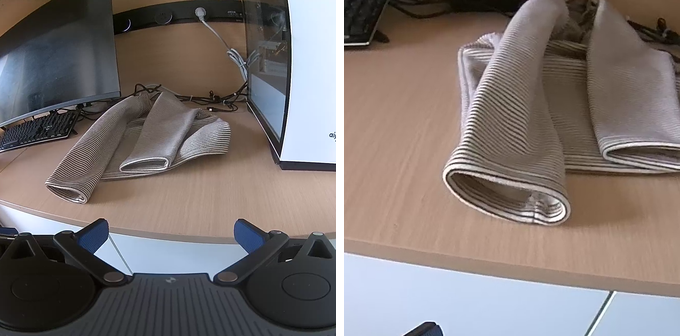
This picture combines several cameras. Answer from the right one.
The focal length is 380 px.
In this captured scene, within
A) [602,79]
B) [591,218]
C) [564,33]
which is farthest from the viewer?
[564,33]

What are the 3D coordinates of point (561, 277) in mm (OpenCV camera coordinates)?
(29, 65, 223)

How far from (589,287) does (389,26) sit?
0.439 metres

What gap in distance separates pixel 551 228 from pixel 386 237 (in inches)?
4.14

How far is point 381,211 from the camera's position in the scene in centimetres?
24.2

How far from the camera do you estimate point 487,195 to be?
24.3cm

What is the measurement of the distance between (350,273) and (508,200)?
0.379 ft

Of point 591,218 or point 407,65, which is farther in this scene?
point 407,65

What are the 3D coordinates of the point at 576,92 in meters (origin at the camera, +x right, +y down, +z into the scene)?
(0.061, -0.075, 0.374)

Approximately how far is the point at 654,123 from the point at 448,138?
0.576ft

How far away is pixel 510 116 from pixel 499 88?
1.01 inches

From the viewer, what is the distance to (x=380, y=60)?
1.349ft

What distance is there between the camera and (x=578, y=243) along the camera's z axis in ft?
0.788

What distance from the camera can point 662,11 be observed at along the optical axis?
0.596 metres

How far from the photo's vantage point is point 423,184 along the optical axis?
0.265m

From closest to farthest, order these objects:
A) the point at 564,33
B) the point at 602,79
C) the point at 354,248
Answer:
the point at 354,248 < the point at 602,79 < the point at 564,33

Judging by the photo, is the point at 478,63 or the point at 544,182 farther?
the point at 478,63

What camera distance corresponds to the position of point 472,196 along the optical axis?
0.772 ft

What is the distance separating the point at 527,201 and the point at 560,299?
0.220 feet

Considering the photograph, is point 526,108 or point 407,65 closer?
point 526,108

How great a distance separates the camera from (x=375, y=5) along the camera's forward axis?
0.446 m

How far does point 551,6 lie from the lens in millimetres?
383

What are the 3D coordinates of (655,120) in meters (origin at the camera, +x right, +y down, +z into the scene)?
(0.126, -0.045, 0.326)
